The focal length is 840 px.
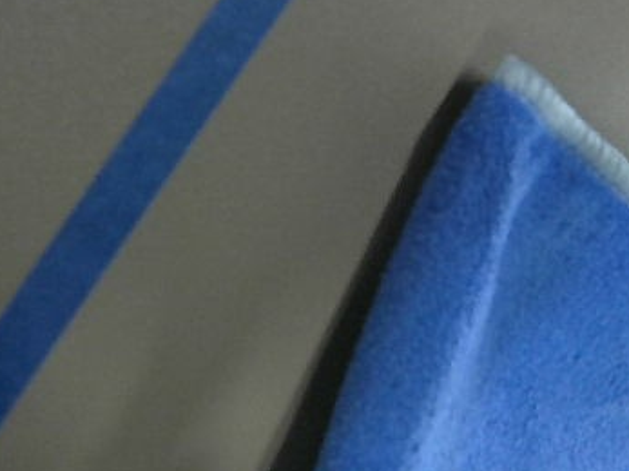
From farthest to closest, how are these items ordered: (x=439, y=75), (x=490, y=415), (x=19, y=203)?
(x=490, y=415) → (x=439, y=75) → (x=19, y=203)

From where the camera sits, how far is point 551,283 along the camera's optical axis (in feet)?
0.58

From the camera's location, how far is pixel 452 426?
17.1cm

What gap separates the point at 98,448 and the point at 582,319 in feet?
0.35

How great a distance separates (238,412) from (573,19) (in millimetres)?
98

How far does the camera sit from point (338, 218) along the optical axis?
146 millimetres

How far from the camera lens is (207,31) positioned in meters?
0.12

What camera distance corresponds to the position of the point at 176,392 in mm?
138

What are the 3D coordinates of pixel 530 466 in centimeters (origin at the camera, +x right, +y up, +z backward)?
(4.8, -5.1, -19.2)

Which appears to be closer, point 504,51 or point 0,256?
point 0,256

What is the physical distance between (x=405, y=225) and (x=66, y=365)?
0.212 feet

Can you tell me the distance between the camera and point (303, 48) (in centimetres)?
13.1

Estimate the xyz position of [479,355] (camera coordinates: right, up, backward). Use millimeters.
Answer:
(33, -24, -170)

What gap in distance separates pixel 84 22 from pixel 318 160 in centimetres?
4.6

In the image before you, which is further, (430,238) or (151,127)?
(430,238)

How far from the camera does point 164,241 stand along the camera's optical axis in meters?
0.13

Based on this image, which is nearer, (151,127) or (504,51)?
(151,127)

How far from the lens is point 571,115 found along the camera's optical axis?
16.9cm

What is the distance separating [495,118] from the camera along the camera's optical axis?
0.15m

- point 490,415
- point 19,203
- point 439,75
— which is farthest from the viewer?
point 490,415

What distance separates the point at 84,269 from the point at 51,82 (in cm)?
2.8

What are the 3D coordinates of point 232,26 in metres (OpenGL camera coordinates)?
(-0.012, 0.031, -0.123)

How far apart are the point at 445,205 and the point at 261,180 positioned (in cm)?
3.7
